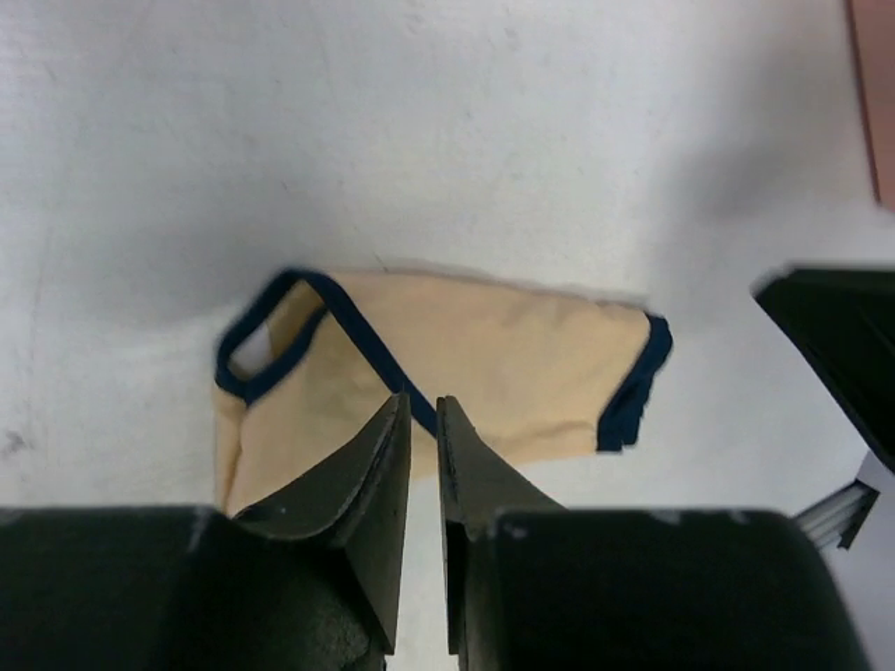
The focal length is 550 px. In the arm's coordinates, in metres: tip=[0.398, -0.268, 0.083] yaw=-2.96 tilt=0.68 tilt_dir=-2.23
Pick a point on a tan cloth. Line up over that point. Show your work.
Tan cloth: at (533, 362)
Where the gripper would land: (352, 332)
Offset right in the picture ≈ 0.088 m
Offset up in the picture ≈ -0.039 m
Picture right, in the arm's axes = (cos(yaw), sin(yaw)) = (cos(-2.96), sin(-2.96)) = (-0.984, -0.181)
Picture up, in the arm's axes = (-sin(yaw), cos(yaw)) = (0.181, -0.984)
Move = offset right * picture right + offset up * picture up = 0.088 * (-0.984, -0.181) + (-0.039) * (0.181, -0.984) = (-0.094, 0.022) m
Goal = tip + move = (0.398, -0.268) + (-0.094, 0.022) = (0.304, -0.246) m
Length of the move = sqrt((-0.094)^2 + 0.022^2) = 0.097 m
Lined up to begin with (within 0.02 m)? 0.097 >= 0.02, so no
